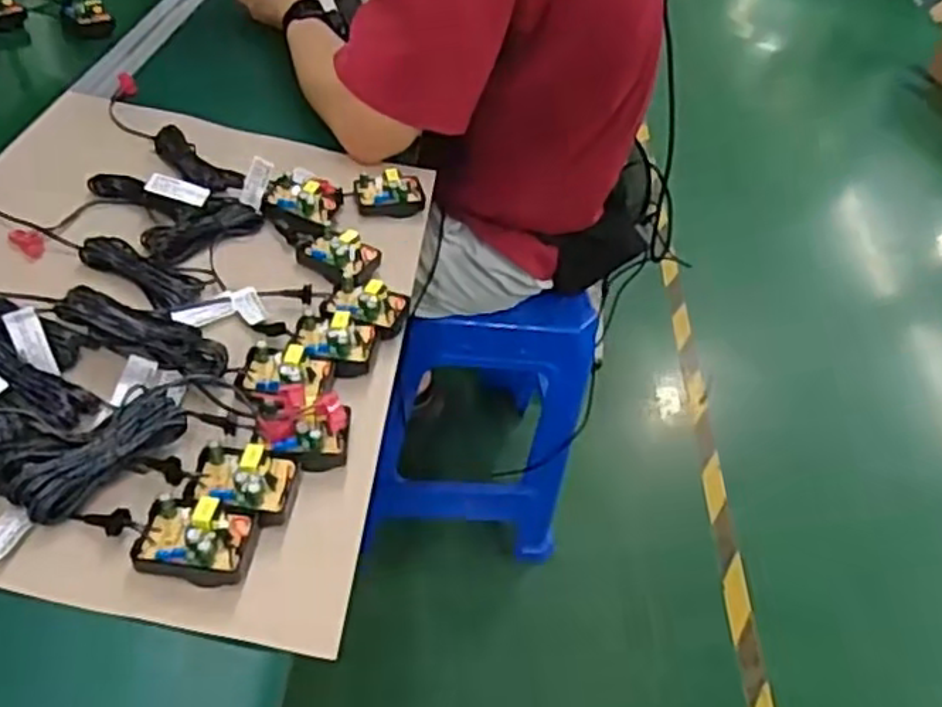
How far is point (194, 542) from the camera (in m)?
0.431
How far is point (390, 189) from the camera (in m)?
0.727
